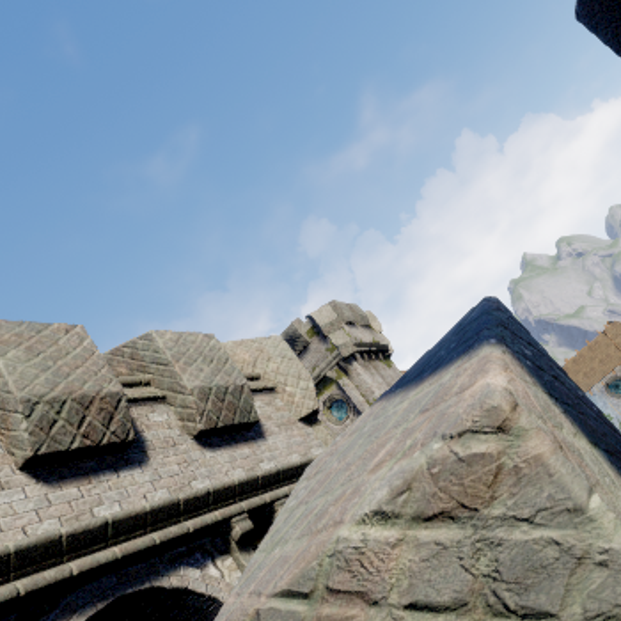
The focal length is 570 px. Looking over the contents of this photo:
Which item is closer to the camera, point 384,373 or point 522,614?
point 522,614

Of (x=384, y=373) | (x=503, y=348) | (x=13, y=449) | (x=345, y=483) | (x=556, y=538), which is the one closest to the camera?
(x=556, y=538)

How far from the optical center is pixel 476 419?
4.39 feet

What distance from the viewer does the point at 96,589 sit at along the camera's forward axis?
6.52 metres

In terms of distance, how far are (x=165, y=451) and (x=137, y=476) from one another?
0.69 m

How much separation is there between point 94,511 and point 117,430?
1052 mm

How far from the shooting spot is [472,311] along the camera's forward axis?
2490 mm

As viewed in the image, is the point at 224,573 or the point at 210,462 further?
the point at 210,462

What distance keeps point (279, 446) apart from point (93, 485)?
356cm

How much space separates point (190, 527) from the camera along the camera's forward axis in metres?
7.52

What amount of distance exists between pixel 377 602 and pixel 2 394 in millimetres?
6406

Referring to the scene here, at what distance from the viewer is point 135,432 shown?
8133mm

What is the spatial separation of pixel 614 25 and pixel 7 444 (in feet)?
33.5

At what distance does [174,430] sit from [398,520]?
763 cm

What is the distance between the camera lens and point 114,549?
21.8ft

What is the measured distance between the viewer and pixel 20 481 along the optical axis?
6537 mm

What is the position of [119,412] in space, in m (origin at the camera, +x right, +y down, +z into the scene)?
(-2.33, 1.34, 7.62)

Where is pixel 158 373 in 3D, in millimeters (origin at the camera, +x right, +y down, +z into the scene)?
(-2218, 1017, 9130)

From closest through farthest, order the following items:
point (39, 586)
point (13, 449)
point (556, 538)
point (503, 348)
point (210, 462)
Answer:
point (556, 538) < point (503, 348) < point (39, 586) < point (13, 449) < point (210, 462)

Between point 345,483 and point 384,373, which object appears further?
point 384,373

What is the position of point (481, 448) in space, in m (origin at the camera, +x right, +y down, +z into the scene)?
(0.42, 0.34, 1.31)

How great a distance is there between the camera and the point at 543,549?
1211 millimetres

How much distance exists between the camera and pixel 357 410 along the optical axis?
3601 cm
